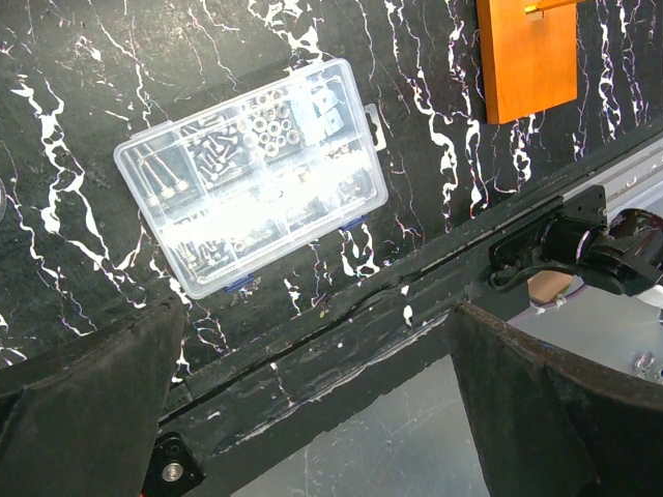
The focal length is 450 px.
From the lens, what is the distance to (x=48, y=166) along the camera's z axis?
1.094 feet

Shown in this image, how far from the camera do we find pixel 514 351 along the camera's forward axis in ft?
0.33

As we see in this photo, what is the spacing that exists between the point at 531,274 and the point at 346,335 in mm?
266

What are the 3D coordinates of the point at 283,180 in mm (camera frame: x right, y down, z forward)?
(-41, -57, 380)

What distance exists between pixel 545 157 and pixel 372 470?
0.45m

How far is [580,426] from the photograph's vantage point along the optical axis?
7.5cm

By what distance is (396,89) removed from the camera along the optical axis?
44.6 centimetres

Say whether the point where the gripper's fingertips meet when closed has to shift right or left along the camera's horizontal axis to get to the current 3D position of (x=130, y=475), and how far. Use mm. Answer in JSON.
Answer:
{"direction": "left", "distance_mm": 43}

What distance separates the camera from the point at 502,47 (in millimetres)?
463

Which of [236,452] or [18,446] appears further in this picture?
[236,452]

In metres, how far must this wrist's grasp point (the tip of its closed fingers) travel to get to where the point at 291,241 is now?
0.25

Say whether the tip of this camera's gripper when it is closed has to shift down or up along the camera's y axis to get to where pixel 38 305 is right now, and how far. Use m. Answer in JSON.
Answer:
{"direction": "down", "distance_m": 0.028}

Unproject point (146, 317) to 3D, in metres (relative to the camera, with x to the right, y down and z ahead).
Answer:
(-0.050, 0.019, 0.119)

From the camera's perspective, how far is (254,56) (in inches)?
14.92

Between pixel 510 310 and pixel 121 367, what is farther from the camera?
pixel 510 310

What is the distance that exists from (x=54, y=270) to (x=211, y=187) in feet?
0.47

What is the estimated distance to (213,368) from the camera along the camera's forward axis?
0.44 metres

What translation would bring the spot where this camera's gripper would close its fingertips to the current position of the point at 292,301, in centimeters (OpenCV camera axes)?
(-3.4, 3.5, 30.7)

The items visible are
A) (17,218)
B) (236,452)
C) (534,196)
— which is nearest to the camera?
(17,218)

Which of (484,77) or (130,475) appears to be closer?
(130,475)

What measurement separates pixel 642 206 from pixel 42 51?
2.485 feet

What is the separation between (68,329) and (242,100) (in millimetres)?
239

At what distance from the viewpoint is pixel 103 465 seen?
0.09 metres

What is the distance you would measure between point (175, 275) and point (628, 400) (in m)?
0.38

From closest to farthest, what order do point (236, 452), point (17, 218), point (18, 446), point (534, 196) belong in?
point (18, 446) < point (17, 218) < point (236, 452) < point (534, 196)

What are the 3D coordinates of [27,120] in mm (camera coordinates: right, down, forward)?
(-223, -94, 321)

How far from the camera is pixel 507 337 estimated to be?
4.16 inches
